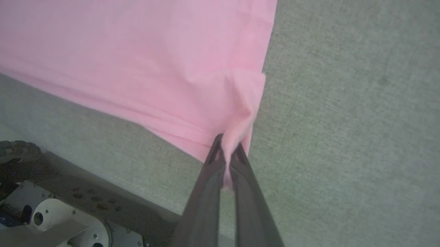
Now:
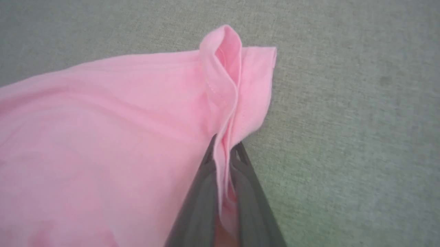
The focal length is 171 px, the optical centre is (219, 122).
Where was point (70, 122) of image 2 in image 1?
out of view
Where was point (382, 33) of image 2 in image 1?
out of view
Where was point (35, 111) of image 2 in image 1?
out of view
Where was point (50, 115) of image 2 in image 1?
out of view
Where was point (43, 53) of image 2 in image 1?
out of view
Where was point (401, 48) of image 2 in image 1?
out of view
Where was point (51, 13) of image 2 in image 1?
out of view
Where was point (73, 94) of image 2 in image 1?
out of view
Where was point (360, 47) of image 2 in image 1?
out of view
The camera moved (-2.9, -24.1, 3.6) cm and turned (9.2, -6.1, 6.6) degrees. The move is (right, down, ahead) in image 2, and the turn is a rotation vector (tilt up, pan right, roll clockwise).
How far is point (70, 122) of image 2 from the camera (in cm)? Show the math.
Same point in image 1: out of view, so can't triangulate
Depth ≈ 13.9 cm
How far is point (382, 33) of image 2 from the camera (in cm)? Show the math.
Same point in image 1: out of view, so can't triangulate
Depth ≈ 13.7 cm
